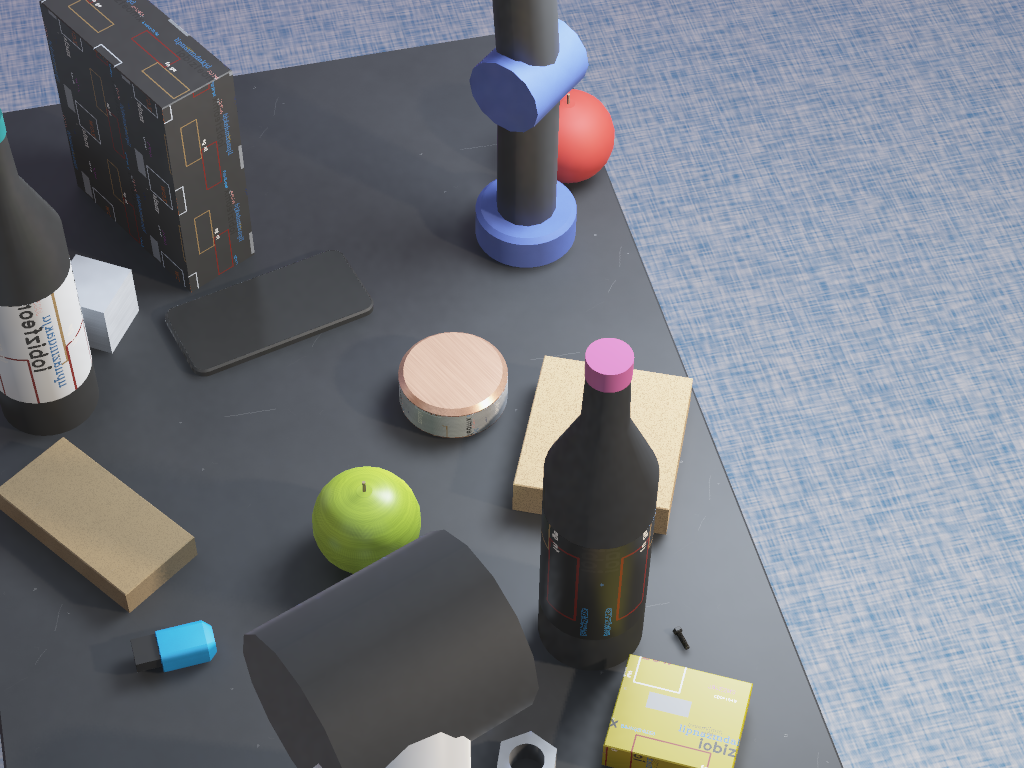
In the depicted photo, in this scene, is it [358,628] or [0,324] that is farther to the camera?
[0,324]

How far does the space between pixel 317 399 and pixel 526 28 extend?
1.092 ft

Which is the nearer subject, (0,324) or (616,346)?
(616,346)

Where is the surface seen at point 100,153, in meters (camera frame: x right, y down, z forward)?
(-0.335, -0.188, 1.711)

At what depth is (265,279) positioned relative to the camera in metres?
1.719

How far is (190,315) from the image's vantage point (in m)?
1.693

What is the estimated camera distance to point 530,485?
155.8 centimetres

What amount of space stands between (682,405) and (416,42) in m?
1.627

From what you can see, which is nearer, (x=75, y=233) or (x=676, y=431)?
(x=676, y=431)

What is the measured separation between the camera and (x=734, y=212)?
2.907 meters

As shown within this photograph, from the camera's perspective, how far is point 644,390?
1.617 metres

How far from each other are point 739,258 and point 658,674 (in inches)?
57.24

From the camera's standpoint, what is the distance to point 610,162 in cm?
296.7

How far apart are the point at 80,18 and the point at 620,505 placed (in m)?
0.608

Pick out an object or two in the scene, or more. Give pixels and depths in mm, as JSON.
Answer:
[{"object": "box", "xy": [675, 718], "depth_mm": 1439}, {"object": "bottle", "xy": [597, 521], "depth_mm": 1355}]

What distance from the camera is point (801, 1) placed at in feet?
10.474

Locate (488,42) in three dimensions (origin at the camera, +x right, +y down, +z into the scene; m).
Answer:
(-0.021, -0.312, 1.919)

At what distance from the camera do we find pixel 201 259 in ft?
5.585
